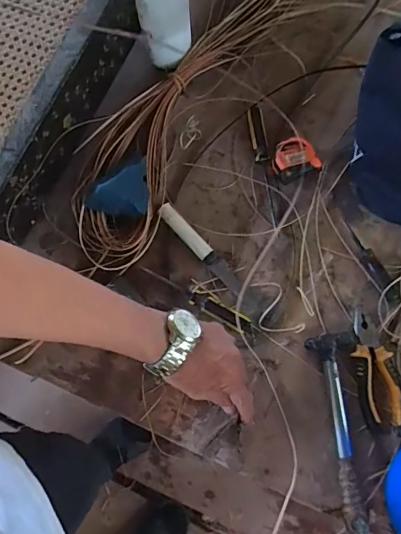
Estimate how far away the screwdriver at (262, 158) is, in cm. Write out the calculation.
Edge pixels: (254, 104), (274, 228)
Real size across the view ≈ 18.5 cm
Size in pixels = √((274 − 254)² + (228 − 104)²) = 126 px
Focal length ≈ 430 px
Distance = focal length × real size / size in pixels = 430 × 18.5 / 126 = 63.1 cm
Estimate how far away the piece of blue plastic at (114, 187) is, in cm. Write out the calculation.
Edge pixels: (85, 197), (148, 197)
Real size across the view ≈ 8.6 cm
Size in pixels = 148 − 85 = 63 px
Distance = focal length × real size / size in pixels = 430 × 8.6 / 63 = 58.7 cm
